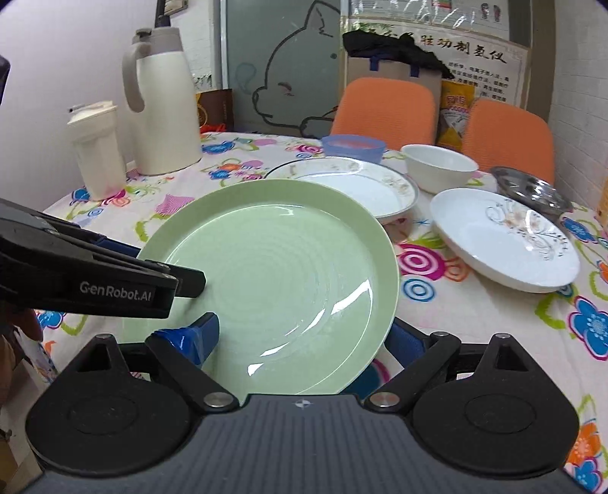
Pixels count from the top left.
pixel (241, 362) to pixel (488, 126) dist (m) ... 0.987
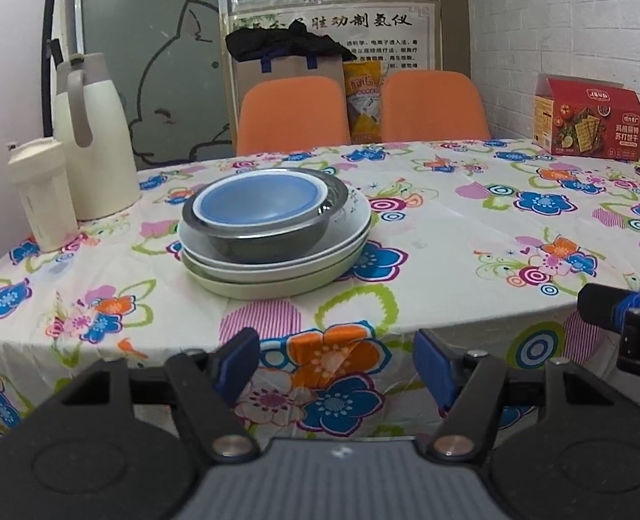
pixel (354, 217) to pixel (414, 163) dist (m) ... 0.322
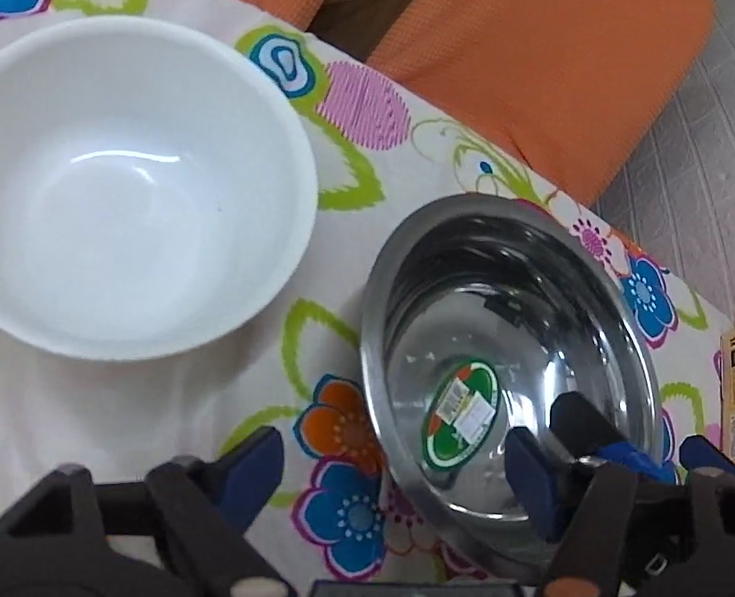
pixel (16, 176) to pixel (315, 564) dist (m) ... 0.158
